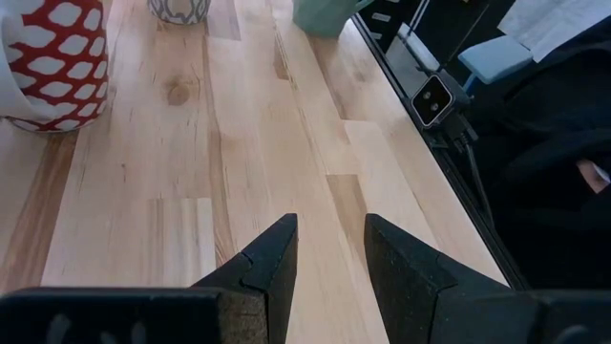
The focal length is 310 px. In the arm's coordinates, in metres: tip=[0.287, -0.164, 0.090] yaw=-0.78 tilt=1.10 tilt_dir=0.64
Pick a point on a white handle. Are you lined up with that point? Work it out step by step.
White handle: pixel (17, 108)
Going straight down, the gripper lands at: (275, 316)
Error right in the image ≈ -0.150 m
Error up in the image ≈ 0.068 m
Image right, in the arm's axes = (cos(yaw), sin(yaw)) = (cos(-0.78), sin(-0.78)) = (0.711, -0.703)
Image up, in the arm's axes = (-sin(yaw), cos(yaw)) = (0.703, 0.711)
Move = error right * image right + error up * image up = -0.150 * (0.711, -0.703) + 0.068 * (0.703, 0.711) = (-0.059, 0.154) m
New position = tip + move = (0.287, -0.164) + (-0.059, 0.154) = (0.228, -0.010) m
Length of the move = sqrt((-0.059)^2 + 0.154^2) = 0.165 m
Lined up (within 0.02 m)? 0.165 >= 0.02, so no
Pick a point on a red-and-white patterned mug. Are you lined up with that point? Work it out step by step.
Red-and-white patterned mug: pixel (53, 52)
Going straight down, the gripper lands at: (275, 316)
Error right in the image ≈ -0.145 m
Error up in the image ≈ 0.100 m
Image right, in the arm's axes = (cos(yaw), sin(yaw)) = (cos(-0.78), sin(-0.78)) = (0.711, -0.703)
Image up, in the arm's axes = (-sin(yaw), cos(yaw)) = (0.703, 0.711)
Move = error right * image right + error up * image up = -0.145 * (0.711, -0.703) + 0.100 * (0.703, 0.711) = (-0.033, 0.173) m
New position = tip + move = (0.287, -0.164) + (-0.033, 0.173) = (0.254, 0.009) m
Length of the move = sqrt((-0.033)^2 + 0.173^2) = 0.176 m
Lined up (within 0.02 m)? 0.176 >= 0.02, so no
